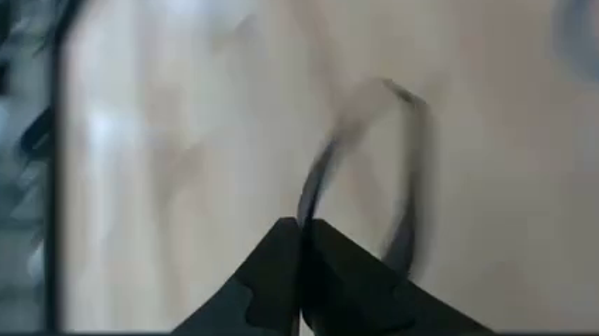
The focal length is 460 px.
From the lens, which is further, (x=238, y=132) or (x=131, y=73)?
(x=131, y=73)

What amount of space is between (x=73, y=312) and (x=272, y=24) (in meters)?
0.34

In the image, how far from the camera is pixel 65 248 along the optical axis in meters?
0.46

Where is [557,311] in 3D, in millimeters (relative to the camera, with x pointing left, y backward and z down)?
(-68, -128, 38)

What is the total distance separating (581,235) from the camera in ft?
0.41

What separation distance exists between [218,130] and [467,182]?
155 mm

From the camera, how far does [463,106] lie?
155mm

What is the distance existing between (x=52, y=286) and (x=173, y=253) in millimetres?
254

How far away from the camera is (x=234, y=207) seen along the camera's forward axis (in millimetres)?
243

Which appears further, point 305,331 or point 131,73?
point 131,73

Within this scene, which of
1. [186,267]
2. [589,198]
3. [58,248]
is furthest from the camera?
[58,248]

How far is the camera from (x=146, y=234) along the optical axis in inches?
12.46

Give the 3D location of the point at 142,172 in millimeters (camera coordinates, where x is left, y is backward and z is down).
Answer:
(119, -336, 3)

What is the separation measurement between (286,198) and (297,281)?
138 millimetres

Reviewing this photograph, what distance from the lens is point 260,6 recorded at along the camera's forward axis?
249 mm

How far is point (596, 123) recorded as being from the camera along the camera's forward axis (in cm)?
12.7

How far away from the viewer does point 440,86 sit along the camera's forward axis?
162 mm

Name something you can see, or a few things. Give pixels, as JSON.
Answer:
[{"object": "dark rubber band", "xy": [371, 162]}]
